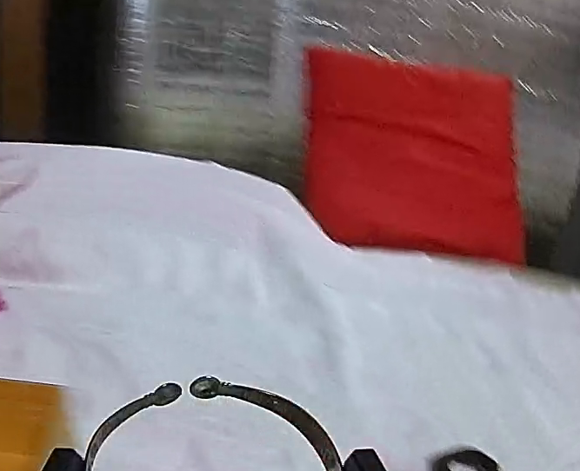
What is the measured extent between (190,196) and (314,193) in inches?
10.54

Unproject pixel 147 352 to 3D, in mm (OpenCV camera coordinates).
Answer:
(-117, 96, 422)

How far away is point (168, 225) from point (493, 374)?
14.97 inches

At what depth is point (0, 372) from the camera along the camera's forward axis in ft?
1.184

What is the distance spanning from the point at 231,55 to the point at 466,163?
1.574ft

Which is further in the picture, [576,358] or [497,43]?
[497,43]

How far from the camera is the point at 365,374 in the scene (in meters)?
0.431

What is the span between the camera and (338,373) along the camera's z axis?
16.83 inches

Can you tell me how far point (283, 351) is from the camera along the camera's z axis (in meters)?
0.449

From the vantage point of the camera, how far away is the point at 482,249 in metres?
0.863

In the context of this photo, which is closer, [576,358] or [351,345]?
[351,345]

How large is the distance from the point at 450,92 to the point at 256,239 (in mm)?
563

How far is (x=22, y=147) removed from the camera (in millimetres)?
679

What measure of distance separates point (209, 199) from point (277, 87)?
462mm

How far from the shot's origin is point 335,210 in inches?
32.99

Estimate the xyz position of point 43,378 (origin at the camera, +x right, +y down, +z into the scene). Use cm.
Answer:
(-18.5, 10.5, 36.1)

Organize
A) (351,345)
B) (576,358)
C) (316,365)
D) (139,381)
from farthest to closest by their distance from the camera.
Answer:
(576,358) → (351,345) → (316,365) → (139,381)

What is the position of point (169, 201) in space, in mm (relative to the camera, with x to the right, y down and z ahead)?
(-143, -42, 627)

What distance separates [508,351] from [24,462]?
0.448 metres

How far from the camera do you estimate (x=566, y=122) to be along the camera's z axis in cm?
100.9

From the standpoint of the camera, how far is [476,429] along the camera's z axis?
0.377 metres

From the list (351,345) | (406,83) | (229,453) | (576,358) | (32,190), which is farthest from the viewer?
(406,83)
